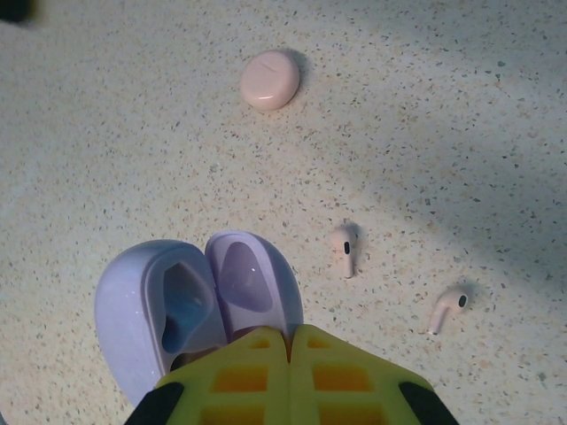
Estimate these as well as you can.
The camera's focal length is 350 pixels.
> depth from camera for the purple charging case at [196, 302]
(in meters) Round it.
Roughly 0.09 m.
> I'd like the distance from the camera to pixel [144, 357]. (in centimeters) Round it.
Roughly 8 cm.
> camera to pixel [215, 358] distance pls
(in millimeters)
Roughly 73 mm.
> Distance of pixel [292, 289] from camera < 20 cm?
Yes.
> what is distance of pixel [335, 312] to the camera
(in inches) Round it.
Roughly 9 in.
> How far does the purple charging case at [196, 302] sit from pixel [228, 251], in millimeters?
Roughly 15 mm.
